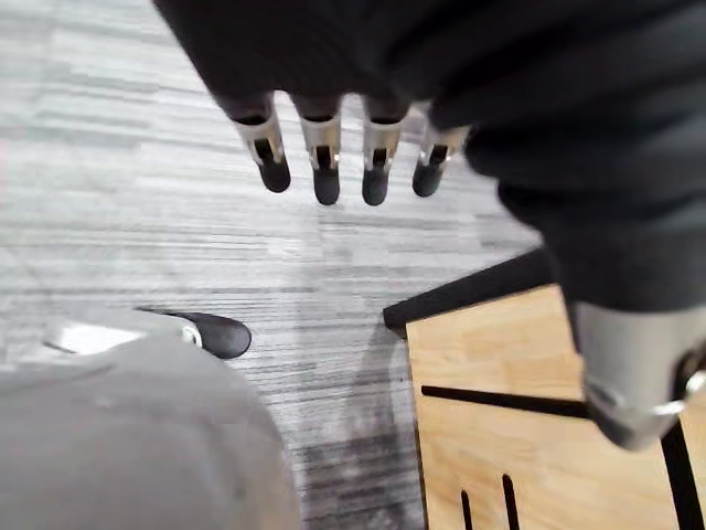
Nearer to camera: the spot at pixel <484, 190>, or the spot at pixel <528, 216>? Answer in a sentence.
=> Between the spot at pixel <484, 190> and the spot at pixel <528, 216>, the lens is nearest to the spot at pixel <528, 216>.
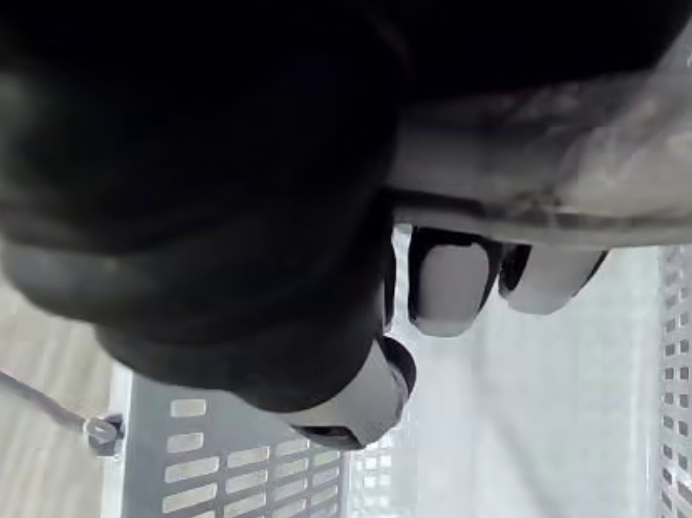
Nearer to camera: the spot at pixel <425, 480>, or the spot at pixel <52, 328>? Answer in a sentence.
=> Between the spot at pixel <425, 480> and the spot at pixel <52, 328>, the lens is nearest to the spot at pixel <425, 480>.
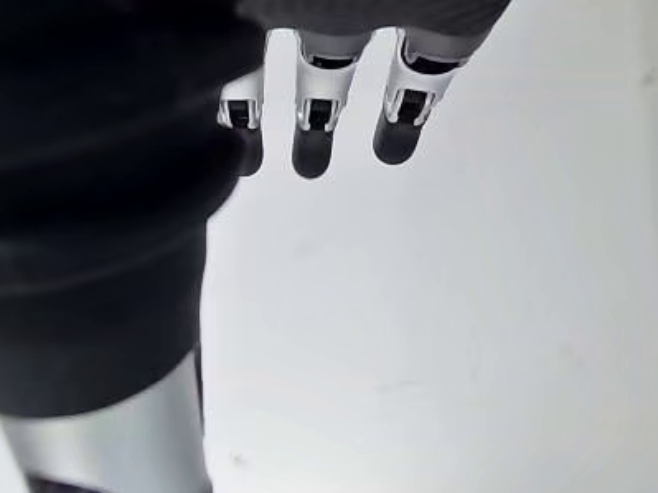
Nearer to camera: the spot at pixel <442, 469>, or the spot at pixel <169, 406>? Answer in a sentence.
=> Between the spot at pixel <442, 469> and the spot at pixel <169, 406>, the lens is nearest to the spot at pixel <169, 406>.
